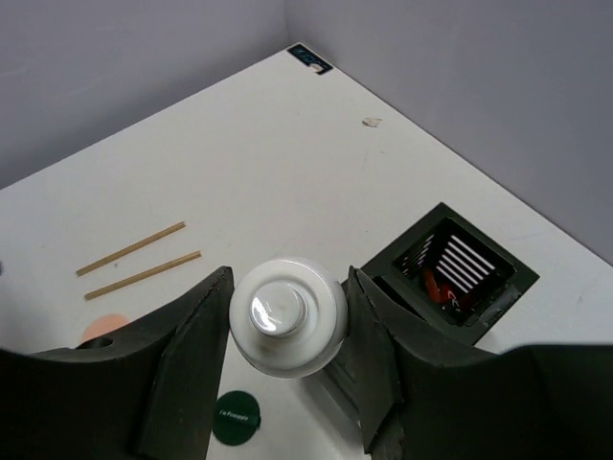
<question>First claim: the green disc is not nearer the camera than the white bottle at (288, 306). Second claim: the white bottle at (288, 306) is not nearer the camera than the green disc. Which is accurate, the second claim or the first claim?</question>
<answer>the first claim</answer>
<question>A rope from the camera is just long enough to reach the green disc. Would it reach the white bottle at (288, 306) too?</question>
<answer>yes</answer>
